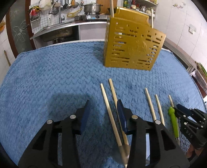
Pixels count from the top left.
(1) What's the depth to the gold utensil holder at [132, 47] (inches)?
Solution: 6.6 inches
(2) What's the depth to the spot at pixel [98, 109] (inches)?
Solution: 5.4 inches
(3) What's the depth to the plush blue towel at [51, 72] (inches)?
Solution: 7.2 inches
(4) What's the depth to the spot at pixel [94, 41] (inches)?
Solution: 12.3 inches
(5) What's the depth to the spot at pixel [74, 91] (inches)?
Solution: 6.1 inches
(6) What's the depth to the spot at pixel [125, 22] (inches)?
Solution: 4.8 inches
